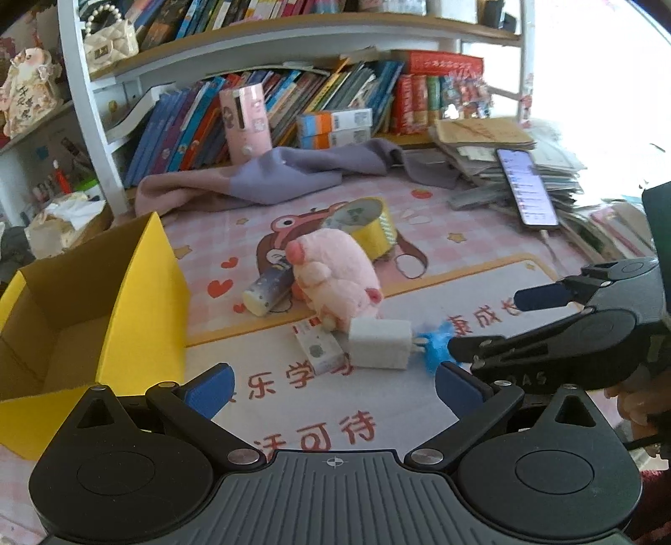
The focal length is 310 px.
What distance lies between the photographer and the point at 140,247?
235 millimetres

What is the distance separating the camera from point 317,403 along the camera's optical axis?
9.82 inches

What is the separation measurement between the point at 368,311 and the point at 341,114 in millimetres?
454

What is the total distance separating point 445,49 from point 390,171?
53.9 cm

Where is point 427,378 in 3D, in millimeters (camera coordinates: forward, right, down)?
(258, 79, 78)

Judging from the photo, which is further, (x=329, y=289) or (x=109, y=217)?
(x=109, y=217)

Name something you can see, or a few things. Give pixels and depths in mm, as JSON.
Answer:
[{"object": "patterned tube", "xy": [269, 287], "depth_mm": 315}, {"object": "yellow cardboard box", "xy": [126, 302], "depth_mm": 195}, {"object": "tabletop", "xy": [453, 252], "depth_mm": 385}, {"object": "small printed box", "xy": [321, 350], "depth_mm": 271}]

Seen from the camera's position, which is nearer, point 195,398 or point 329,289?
point 195,398

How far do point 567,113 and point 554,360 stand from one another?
135.5 cm

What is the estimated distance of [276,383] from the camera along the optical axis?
0.872 ft

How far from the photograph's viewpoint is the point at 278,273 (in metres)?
0.325

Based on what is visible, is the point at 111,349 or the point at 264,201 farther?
the point at 264,201

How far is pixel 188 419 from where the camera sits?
0.238ft

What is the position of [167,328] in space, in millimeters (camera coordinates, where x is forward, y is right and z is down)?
(264, -160, 37)

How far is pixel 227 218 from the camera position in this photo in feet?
1.612

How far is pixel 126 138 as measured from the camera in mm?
512

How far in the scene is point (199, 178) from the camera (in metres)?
0.472

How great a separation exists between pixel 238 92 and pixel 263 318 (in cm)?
40.5
